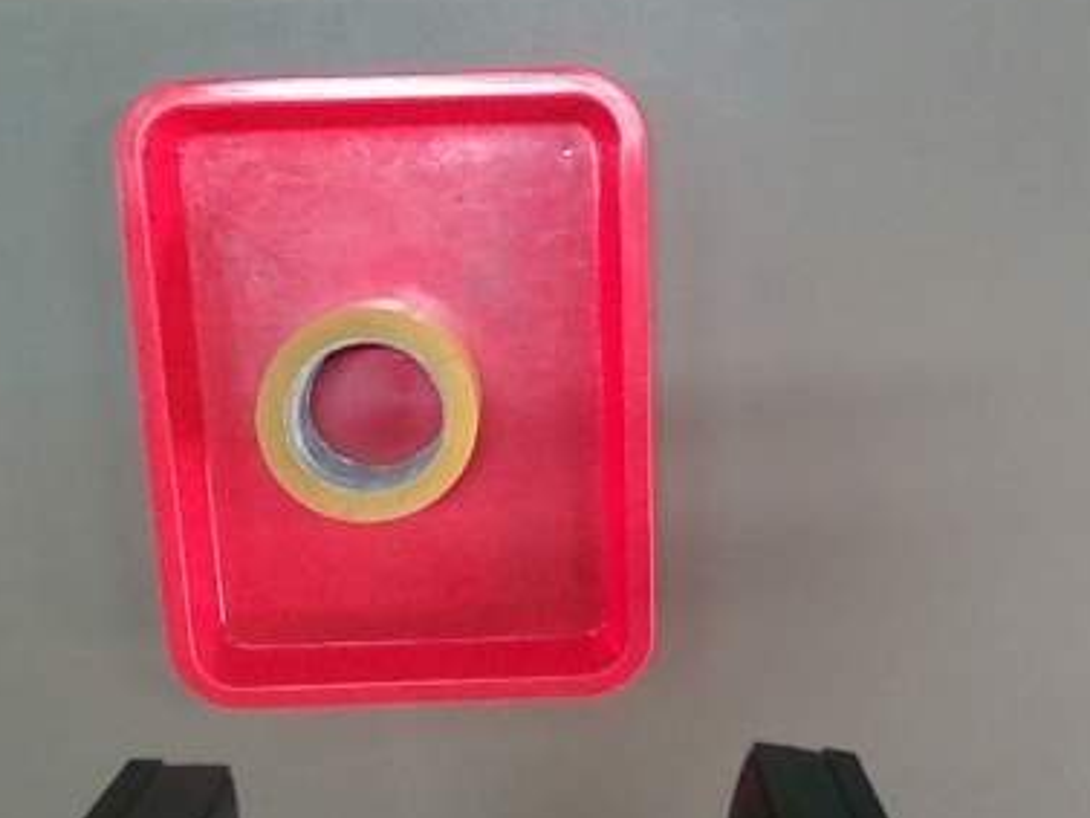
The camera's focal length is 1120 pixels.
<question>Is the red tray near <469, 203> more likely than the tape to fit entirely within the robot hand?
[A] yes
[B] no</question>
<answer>[B] no</answer>
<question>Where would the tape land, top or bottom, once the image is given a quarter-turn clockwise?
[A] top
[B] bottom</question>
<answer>[A] top</answer>
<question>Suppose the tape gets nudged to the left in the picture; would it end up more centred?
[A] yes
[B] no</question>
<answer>[B] no</answer>
